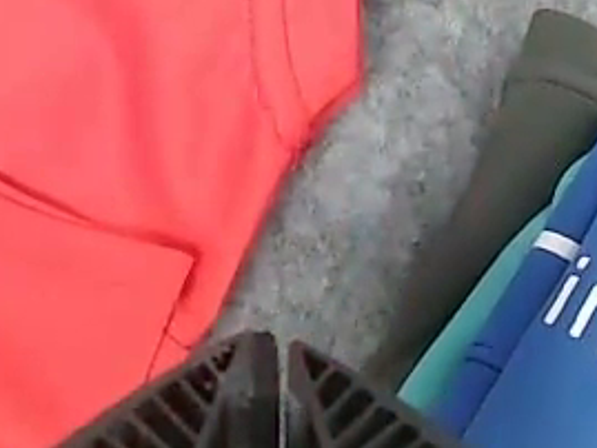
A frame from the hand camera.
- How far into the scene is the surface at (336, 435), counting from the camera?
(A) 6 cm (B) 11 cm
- B
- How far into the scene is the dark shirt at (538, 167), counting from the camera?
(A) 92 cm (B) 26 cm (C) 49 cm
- B
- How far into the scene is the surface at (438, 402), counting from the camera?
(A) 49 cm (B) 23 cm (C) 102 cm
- B
